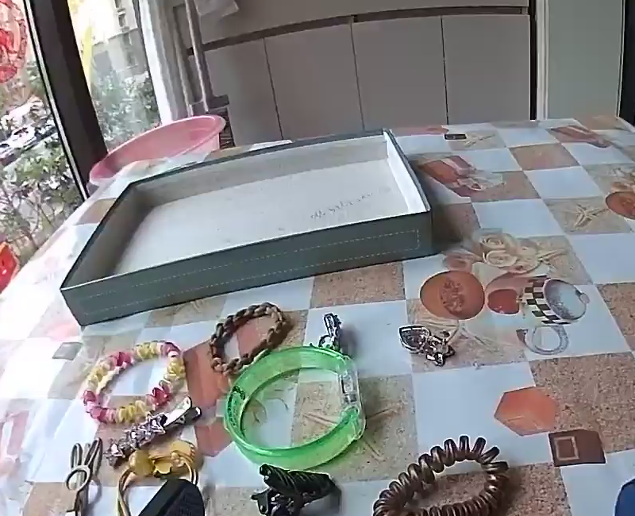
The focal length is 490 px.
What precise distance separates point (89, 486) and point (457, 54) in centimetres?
158.5

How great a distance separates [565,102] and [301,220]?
1.327 meters

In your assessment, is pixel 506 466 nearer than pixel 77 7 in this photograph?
Yes

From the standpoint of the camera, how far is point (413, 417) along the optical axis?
22.9 cm

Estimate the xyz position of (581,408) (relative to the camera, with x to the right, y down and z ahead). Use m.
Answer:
(0.130, 0.072, 0.208)

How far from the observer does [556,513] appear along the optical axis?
166 millimetres

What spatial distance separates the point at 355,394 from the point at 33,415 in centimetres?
22.8

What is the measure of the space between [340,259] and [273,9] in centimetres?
140.3

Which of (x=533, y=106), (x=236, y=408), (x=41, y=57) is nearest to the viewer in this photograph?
(x=236, y=408)

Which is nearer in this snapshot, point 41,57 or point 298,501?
point 298,501

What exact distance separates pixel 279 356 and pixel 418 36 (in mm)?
1465

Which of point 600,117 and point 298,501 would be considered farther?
point 600,117

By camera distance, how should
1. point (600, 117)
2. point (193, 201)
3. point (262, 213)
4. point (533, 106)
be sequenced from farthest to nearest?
point (533, 106), point (600, 117), point (193, 201), point (262, 213)

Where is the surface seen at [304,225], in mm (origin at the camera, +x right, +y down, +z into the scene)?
(-11, -28, 415)

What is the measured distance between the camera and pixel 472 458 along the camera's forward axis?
0.613 feet

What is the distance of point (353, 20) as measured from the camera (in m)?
1.463

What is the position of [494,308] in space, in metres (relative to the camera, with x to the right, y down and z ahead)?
(0.109, 0.030, 0.287)

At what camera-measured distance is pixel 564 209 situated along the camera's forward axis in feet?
1.233

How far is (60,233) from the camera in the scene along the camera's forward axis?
1.755ft

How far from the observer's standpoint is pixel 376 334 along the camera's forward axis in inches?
11.32

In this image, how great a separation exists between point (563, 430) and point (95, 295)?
330 millimetres

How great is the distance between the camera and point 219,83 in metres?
1.625

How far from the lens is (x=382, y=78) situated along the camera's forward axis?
1.562 m
